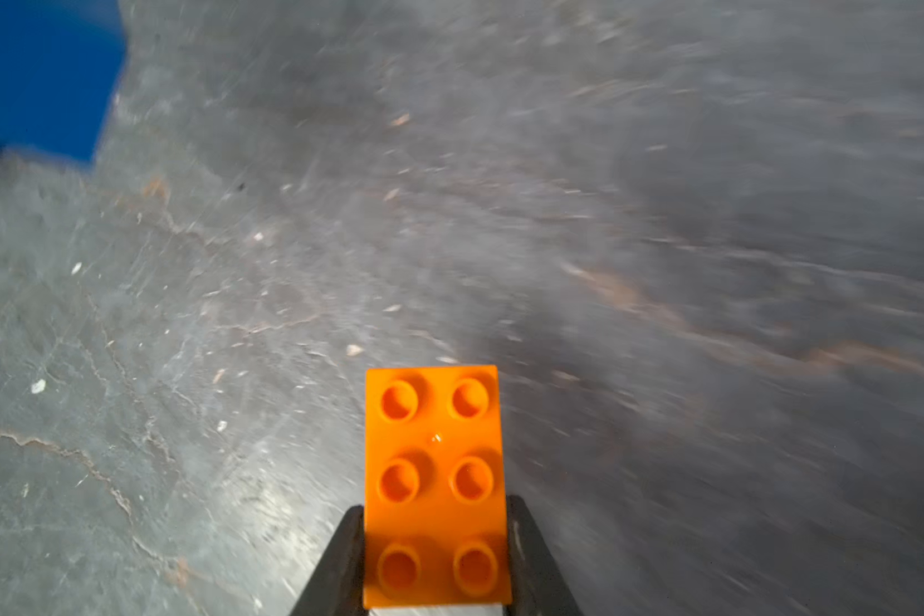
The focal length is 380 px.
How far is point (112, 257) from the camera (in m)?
0.200
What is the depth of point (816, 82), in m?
0.161
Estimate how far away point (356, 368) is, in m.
0.164
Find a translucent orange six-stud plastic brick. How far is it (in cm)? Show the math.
Position in the image: (433, 428)
Edge pixels: (365, 489), (503, 484)
Span in pixels = √((503 − 365)² + (489 − 484)²) = 138 px
Real span ≈ 3.1 cm
Depth = focal length × real span ÷ span in pixels = 380 × 3.1 ÷ 138 = 8.5 cm
